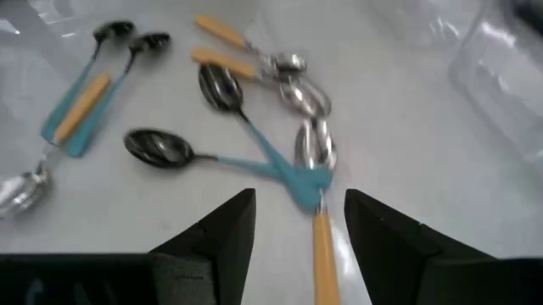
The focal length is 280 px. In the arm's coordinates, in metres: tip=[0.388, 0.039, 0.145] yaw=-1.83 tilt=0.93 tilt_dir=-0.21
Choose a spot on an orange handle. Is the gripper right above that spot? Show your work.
Orange handle: at (322, 255)
Spot straight below the gripper: (297, 267)
Error right in the picture ≈ 0.020 m
Error up in the picture ≈ 0.009 m
Picture right, in the arm's axes = (cos(yaw), sin(yaw)) = (cos(-1.83), sin(-1.83)) = (-0.256, -0.967)
Picture up, in the arm's axes = (-sin(yaw), cos(yaw)) = (0.967, -0.256)
Move = error right × picture right + error up × picture up = 0.020 × (-0.256, -0.967) + 0.009 × (0.967, -0.256) = (0.004, -0.022) m
New position = tip + move = (0.388, 0.039) + (0.004, -0.022) = (0.392, 0.017) m
Length of the move = √(0.004² + (-0.022)²) = 0.022 m
Lined up (within 0.02 m)? 0.022 ≥ 0.02, so no
